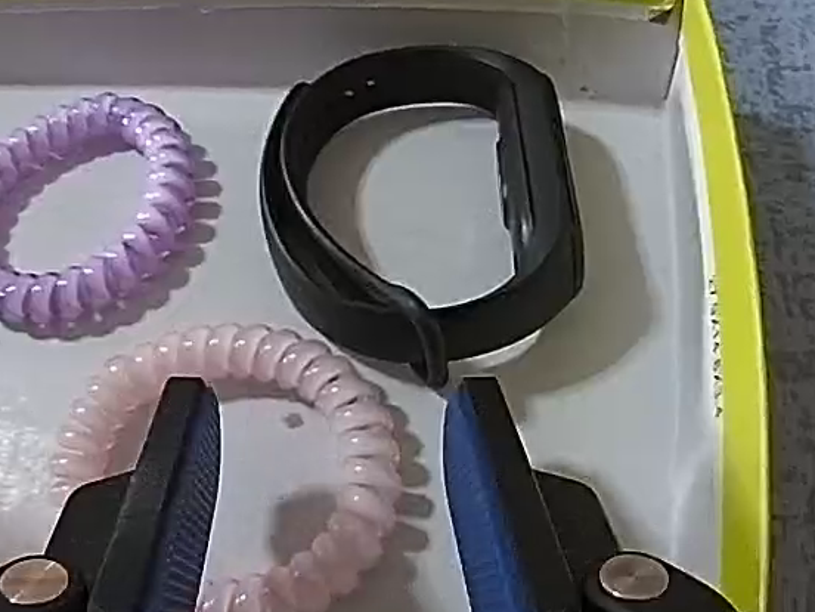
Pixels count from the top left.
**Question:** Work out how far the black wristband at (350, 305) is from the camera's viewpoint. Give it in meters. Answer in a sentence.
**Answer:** From where the picture was taken, the black wristband at (350, 305) is about 0.138 m away.

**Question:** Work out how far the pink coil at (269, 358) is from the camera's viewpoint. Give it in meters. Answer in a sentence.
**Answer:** From where the picture was taken, the pink coil at (269, 358) is about 0.147 m away.

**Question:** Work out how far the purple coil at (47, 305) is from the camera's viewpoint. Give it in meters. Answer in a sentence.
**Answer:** From where the picture was taken, the purple coil at (47, 305) is about 0.157 m away.

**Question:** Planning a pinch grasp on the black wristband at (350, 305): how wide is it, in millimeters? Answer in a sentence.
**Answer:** The black wristband at (350, 305) is roughly 50 mm across.

